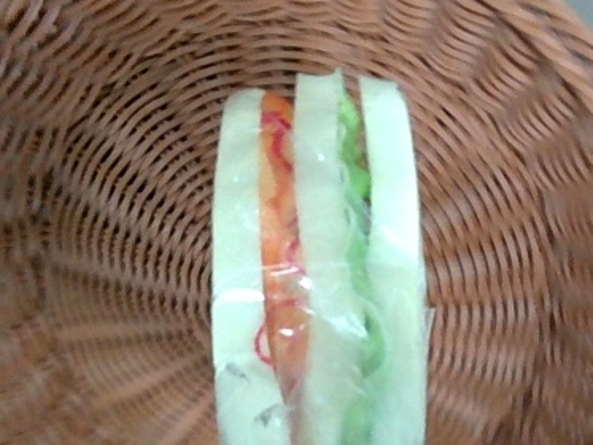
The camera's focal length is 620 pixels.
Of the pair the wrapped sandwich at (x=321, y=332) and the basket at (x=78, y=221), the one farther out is the basket.
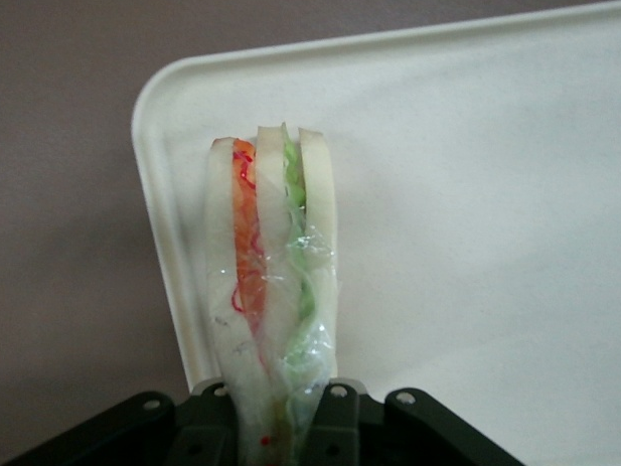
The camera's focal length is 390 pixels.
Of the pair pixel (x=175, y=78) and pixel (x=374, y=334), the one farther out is pixel (x=374, y=334).
